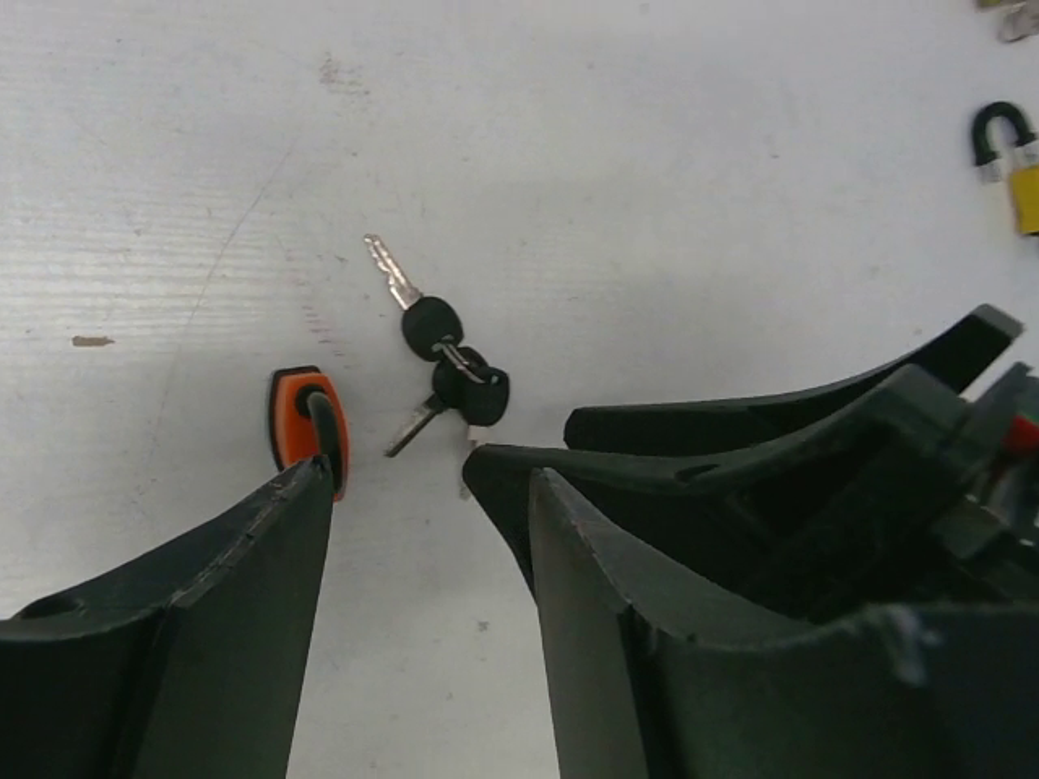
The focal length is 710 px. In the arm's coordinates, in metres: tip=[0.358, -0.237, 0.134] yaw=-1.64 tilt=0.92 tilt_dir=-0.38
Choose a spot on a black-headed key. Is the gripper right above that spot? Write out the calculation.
Black-headed key: pixel (432, 328)
Going straight down, the gripper lands at: (337, 441)
Gap right in the picture ≈ 0.043 m
Gap up in the picture ≈ 0.040 m
Picture right, in the arm's axes = (cos(yaw), sin(yaw)) = (cos(-1.64), sin(-1.64)) = (-0.069, -0.998)
Picture up, in the arm's axes = (-sin(yaw), cos(yaw)) = (0.998, -0.069)
Move = gap right · picture right + gap up · picture up = 0.043 · (-0.069, -0.998) + 0.040 · (0.998, -0.069) = (0.037, -0.046) m
New position = tip + move = (0.358, -0.237) + (0.037, -0.046) = (0.395, -0.283) m
Length of the move = √(0.037² + (-0.046)²) = 0.059 m
Lined up (within 0.02 m)? 0.059 ≥ 0.02, so no
